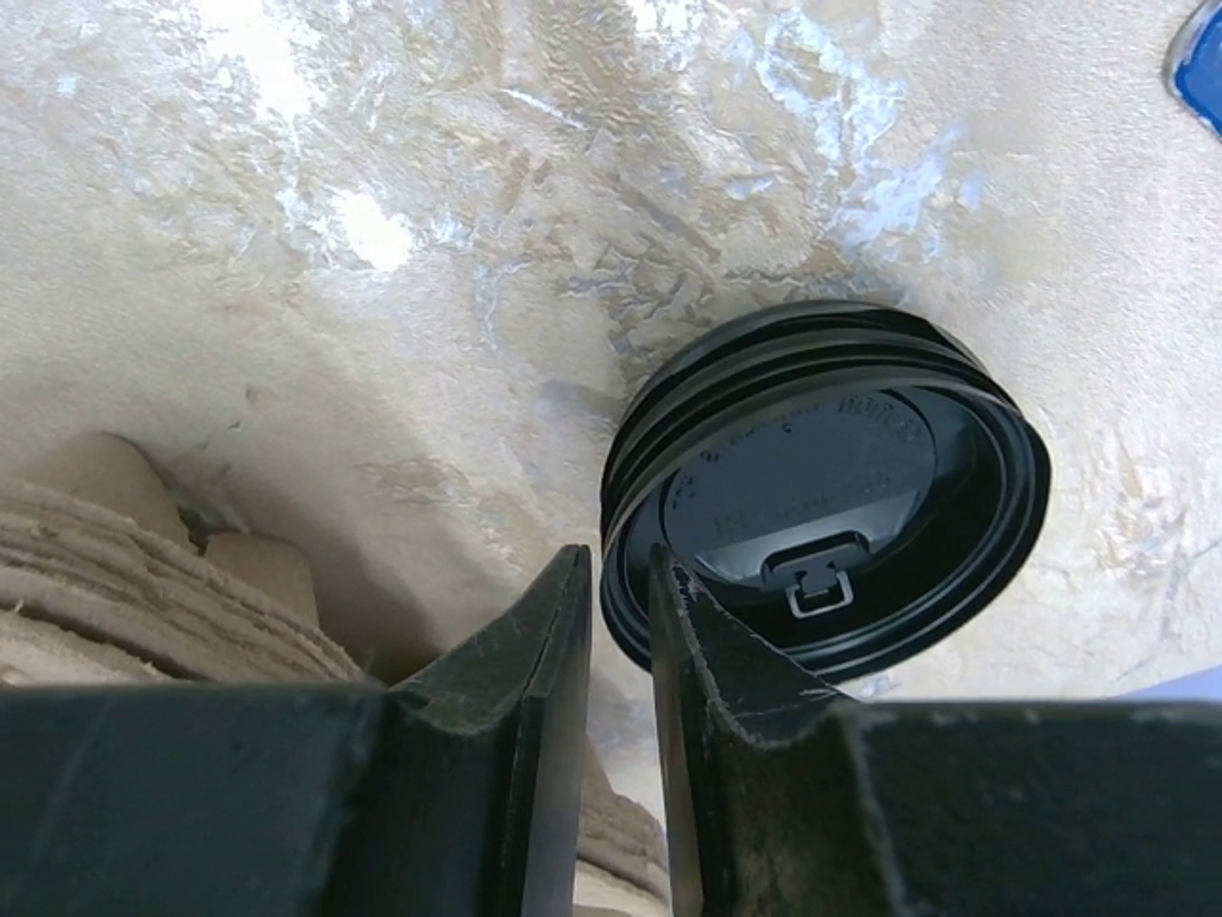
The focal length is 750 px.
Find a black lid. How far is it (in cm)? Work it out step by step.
Position in the image: (829, 459)
Edges: (602, 490), (1047, 490)
Span in pixels = 1047 − 602 = 445 px
Actual span ≈ 9.1 cm
Distance from the camera = focal length × actual span / span in pixels = 750 × 9.1 / 445 = 15.3 cm
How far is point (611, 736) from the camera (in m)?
0.257
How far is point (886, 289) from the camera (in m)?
0.162
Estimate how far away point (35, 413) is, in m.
0.158
